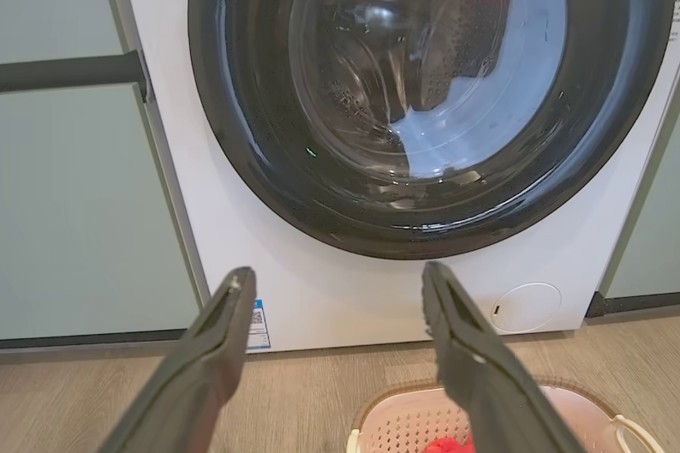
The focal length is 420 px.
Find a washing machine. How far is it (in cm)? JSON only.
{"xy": [414, 76], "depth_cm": 49.4}
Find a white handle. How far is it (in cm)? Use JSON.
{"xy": [623, 421], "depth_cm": 43.1}
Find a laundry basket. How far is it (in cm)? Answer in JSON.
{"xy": [414, 414], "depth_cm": 50.7}
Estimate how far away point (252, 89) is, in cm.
44.8
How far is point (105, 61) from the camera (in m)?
0.440
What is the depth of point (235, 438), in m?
0.604
